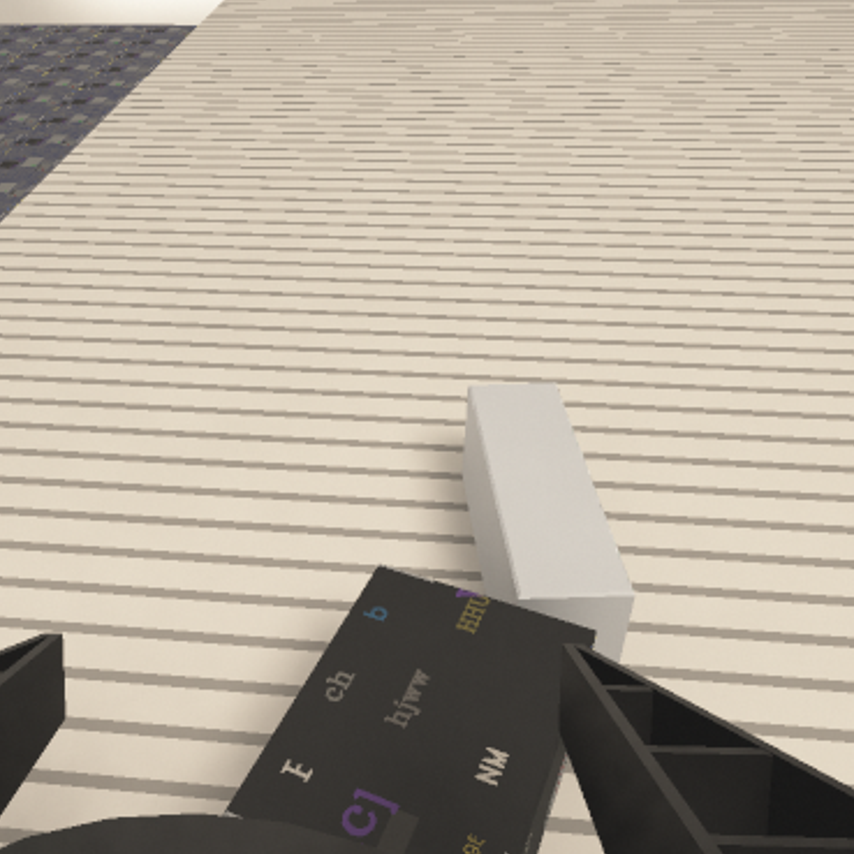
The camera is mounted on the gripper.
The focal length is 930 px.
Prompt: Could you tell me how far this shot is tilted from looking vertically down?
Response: 54 degrees

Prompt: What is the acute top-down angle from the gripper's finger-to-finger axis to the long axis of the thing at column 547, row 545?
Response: 87 degrees

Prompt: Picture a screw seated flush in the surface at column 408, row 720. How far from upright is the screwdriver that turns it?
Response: 0 degrees

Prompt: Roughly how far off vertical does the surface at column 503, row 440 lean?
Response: 90 degrees

